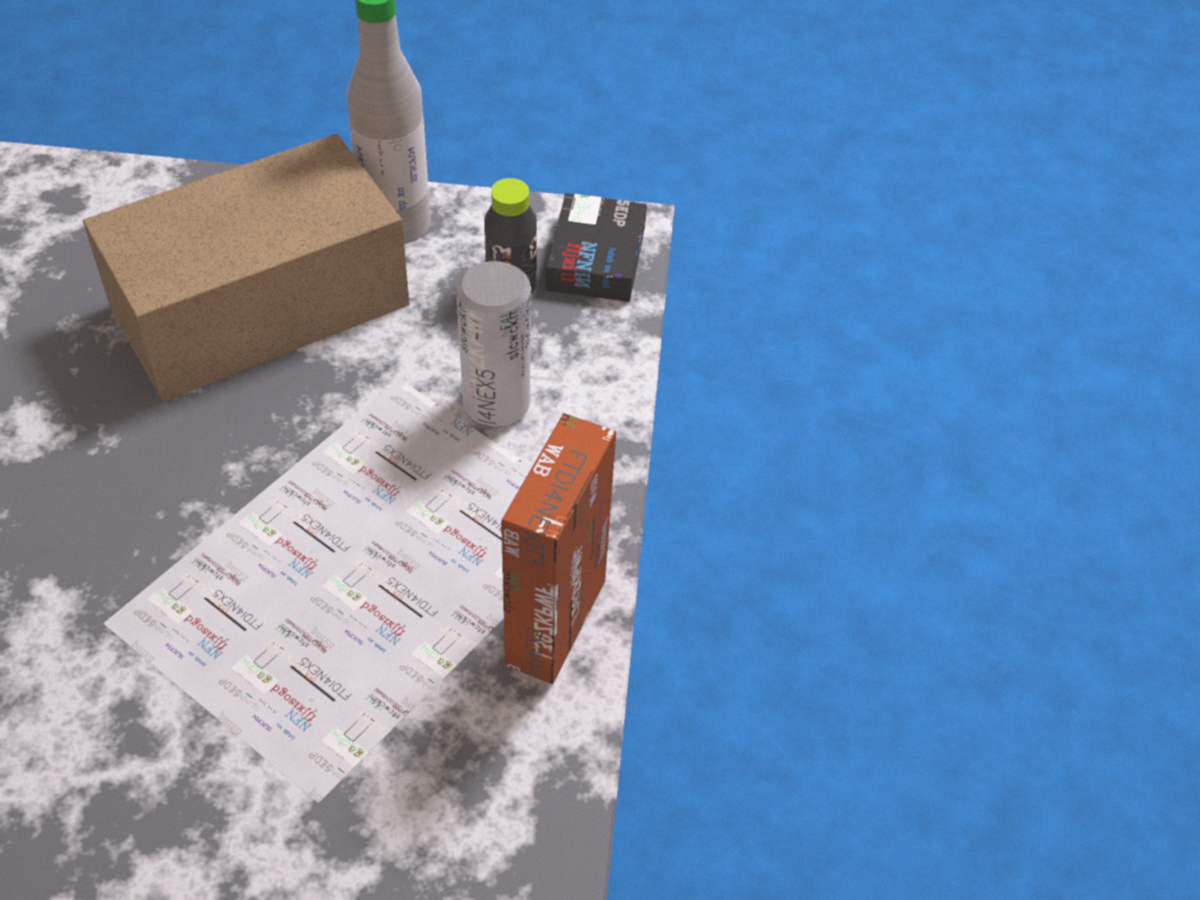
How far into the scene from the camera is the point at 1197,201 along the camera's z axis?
8.698ft

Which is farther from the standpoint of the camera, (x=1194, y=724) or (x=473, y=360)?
(x=1194, y=724)

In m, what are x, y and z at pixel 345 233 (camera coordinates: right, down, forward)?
(-0.196, -0.167, 1.134)

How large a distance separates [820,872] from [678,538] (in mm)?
530

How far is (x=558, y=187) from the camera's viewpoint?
102.77 inches

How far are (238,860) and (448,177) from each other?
6.079 feet

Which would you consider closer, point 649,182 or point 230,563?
point 230,563

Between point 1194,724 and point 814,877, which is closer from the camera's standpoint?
point 814,877

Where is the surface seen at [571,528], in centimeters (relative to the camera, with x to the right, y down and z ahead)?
(-1.7, 4.8, 89.6)

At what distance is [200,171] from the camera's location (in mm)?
1316

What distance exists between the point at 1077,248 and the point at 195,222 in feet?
6.030

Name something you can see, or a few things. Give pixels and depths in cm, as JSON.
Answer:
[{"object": "box", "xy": [250, 264], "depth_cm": 110.9}, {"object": "bottle", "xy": [512, 228], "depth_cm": 117.1}]

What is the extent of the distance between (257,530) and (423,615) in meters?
0.144

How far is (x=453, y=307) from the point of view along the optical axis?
4.011 ft

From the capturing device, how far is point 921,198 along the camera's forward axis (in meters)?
2.628

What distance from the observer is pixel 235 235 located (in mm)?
1128

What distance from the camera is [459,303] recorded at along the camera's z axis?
3.456 ft

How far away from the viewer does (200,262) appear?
3.636 ft
